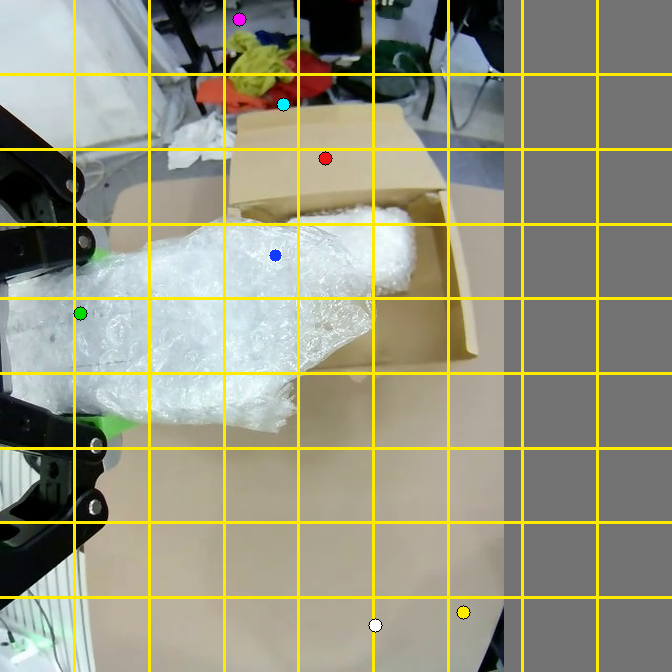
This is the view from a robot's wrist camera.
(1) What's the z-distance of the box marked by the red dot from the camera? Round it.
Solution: Around 40 cm.
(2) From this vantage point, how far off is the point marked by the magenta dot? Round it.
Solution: I'd estimate 166 cm.
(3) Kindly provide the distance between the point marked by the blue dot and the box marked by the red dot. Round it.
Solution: About 35 cm, straight-line.
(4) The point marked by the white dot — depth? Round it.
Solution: Looks like 37 cm.
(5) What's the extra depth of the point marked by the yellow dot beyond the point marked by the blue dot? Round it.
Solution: Just about 24 cm.
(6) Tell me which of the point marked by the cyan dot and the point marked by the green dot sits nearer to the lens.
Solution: Going with the point marked by the green dot.
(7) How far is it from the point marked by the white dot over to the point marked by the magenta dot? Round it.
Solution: ~257 cm
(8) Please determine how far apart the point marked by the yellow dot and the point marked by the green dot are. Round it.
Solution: I get 55 cm.
